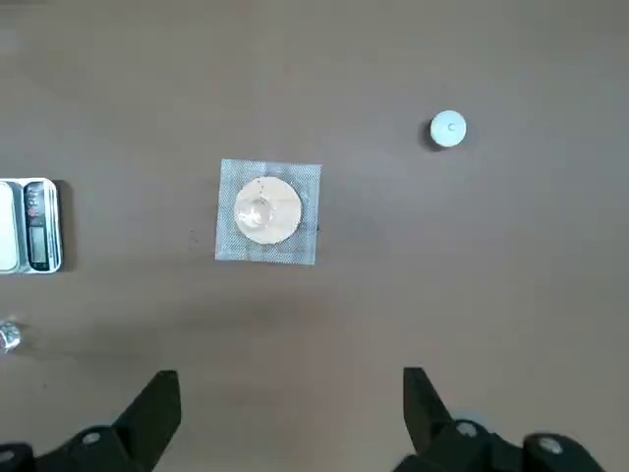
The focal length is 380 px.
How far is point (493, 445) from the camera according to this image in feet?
0.30

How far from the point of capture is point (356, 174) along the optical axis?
1.936 feet

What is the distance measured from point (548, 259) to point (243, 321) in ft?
1.62

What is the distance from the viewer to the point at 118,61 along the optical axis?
1.923 feet

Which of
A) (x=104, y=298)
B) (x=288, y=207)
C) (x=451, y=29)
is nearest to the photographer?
(x=288, y=207)

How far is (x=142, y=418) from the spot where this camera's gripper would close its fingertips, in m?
0.06

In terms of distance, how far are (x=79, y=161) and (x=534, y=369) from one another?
2.620 feet

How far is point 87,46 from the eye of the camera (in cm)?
58.6

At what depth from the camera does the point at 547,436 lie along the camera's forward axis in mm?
93

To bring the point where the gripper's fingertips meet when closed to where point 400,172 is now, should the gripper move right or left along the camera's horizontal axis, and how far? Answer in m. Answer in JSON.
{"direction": "right", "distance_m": 0.139}

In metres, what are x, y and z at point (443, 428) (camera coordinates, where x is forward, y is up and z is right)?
(0.101, -0.051, 0.034)

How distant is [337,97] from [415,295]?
0.33 m

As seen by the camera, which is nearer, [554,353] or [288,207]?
[288,207]

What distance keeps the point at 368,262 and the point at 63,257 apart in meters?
0.49

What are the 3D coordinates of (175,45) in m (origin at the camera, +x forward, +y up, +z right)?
(0.582, 0.296, -0.216)

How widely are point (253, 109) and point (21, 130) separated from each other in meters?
0.37

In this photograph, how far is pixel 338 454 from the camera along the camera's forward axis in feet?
2.05

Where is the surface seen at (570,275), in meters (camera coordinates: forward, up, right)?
(0.593, -0.060, 0.400)

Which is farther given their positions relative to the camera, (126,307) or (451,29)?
(126,307)

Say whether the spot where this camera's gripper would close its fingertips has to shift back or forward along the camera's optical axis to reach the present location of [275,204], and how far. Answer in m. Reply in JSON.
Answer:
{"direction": "forward", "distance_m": 0.314}

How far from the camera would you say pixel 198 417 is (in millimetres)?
627

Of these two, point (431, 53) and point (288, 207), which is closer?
point (288, 207)

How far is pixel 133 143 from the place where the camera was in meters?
0.59

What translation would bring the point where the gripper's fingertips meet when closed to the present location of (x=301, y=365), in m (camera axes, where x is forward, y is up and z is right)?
(0.460, -0.152, -0.015)

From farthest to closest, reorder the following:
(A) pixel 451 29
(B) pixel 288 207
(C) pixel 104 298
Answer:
(C) pixel 104 298, (A) pixel 451 29, (B) pixel 288 207

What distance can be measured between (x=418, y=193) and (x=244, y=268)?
11.72 inches

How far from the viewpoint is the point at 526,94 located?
0.57 meters
